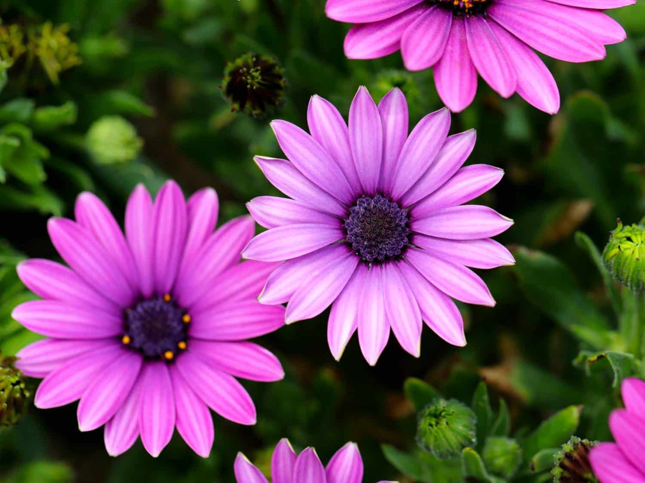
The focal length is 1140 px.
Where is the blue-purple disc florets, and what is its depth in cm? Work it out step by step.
Pixel: (377, 229)
Edge pixels: (366, 196), (387, 259)
Apparent span = √((387 − 366)² + (259 − 196)²) = 66 px
Actual span ≈ 1.5 cm
Distance = focal length × actual span ÷ apparent span = 1140 × 1.5 ÷ 66 = 25.9 cm
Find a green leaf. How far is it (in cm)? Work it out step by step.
Pixel: (560, 296)
Edge pixels: (517, 250), (608, 345)
Apparent span = √((608 − 517)² + (345 − 250)²) = 132 px
Actual span ≈ 3.3 cm
Distance = focal length × actual span ÷ apparent span = 1140 × 3.3 ÷ 132 = 28.5 cm
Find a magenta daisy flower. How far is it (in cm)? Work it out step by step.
Pixel: (149, 320)
Edge pixels: (132, 192), (169, 440)
Apparent span = √((169 − 132)² + (440 − 192)²) = 251 px
Actual span ≈ 5.7 cm
Distance = focal length × actual span ÷ apparent span = 1140 × 5.7 ÷ 251 = 25.9 cm
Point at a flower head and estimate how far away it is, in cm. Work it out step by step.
Pixel: (376, 225)
Edge pixels: (310, 103), (455, 344)
Apparent span = √((455 − 310)² + (344 − 103)²) = 281 px
Actual span ≈ 6.0 cm
Distance = focal length × actual span ÷ apparent span = 1140 × 6.0 ÷ 281 = 24.3 cm
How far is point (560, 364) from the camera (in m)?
0.318
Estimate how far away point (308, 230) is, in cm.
24.2
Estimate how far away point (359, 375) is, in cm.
32.1
